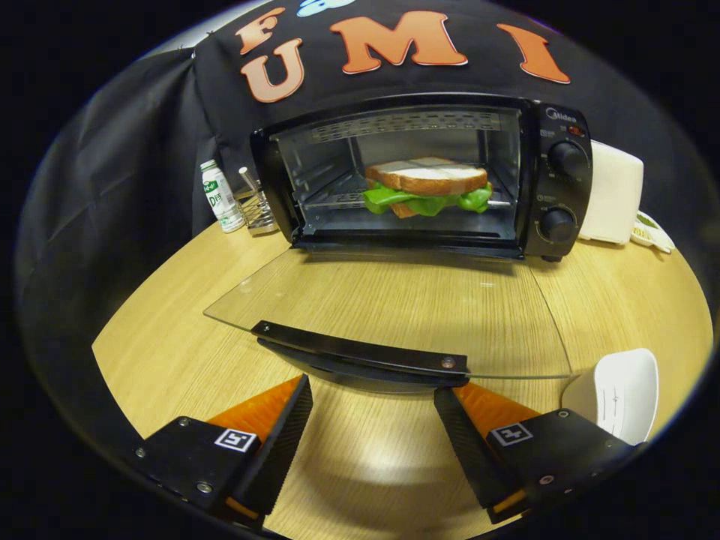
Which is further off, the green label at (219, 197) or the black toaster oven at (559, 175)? The green label.
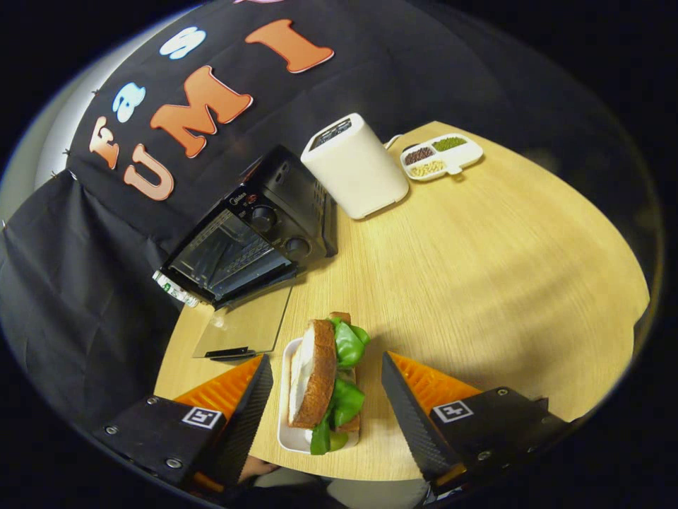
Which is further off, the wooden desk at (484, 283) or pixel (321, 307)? Pixel (321, 307).
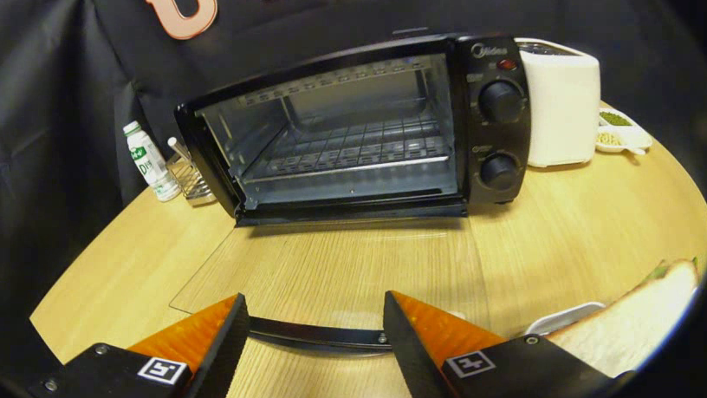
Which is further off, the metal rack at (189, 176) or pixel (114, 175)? Pixel (114, 175).
